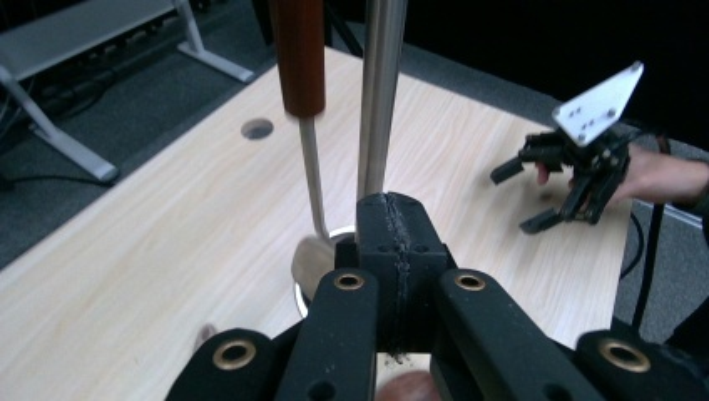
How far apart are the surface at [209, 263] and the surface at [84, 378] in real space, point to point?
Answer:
approximately 152 mm
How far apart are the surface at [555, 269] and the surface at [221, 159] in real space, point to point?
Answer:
approximately 457 mm
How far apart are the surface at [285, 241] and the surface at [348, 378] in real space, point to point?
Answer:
approximately 396 mm
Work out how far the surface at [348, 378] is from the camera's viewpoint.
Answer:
approximately 49 mm
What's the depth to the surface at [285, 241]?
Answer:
approximately 436 mm
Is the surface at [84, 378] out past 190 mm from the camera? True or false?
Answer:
true
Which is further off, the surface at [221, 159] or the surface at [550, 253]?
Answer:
the surface at [221, 159]
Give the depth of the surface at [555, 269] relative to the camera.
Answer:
approximately 422 mm
